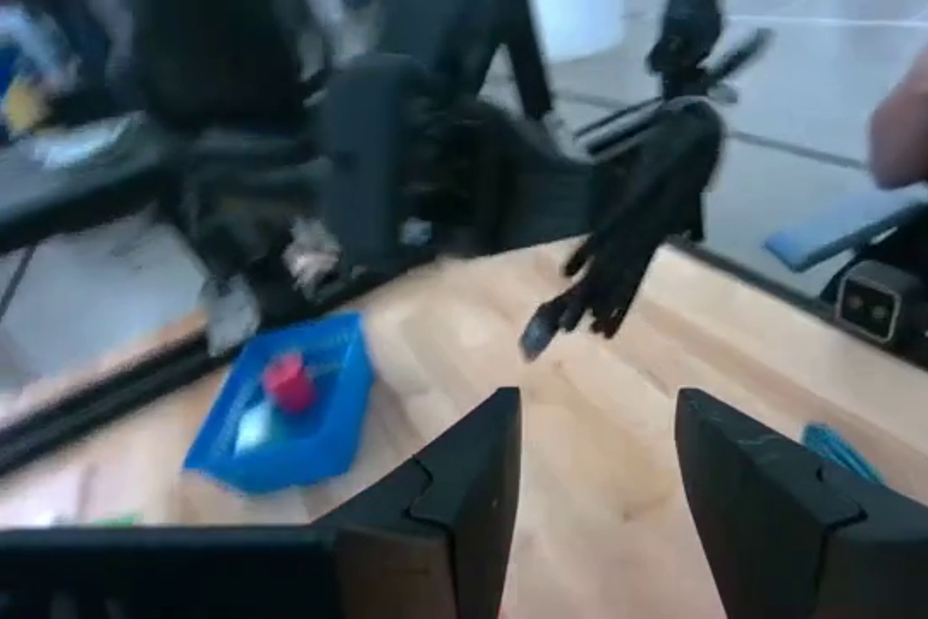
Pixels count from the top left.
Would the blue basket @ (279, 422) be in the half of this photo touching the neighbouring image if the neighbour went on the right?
no
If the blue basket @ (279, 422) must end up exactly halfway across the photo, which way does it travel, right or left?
right
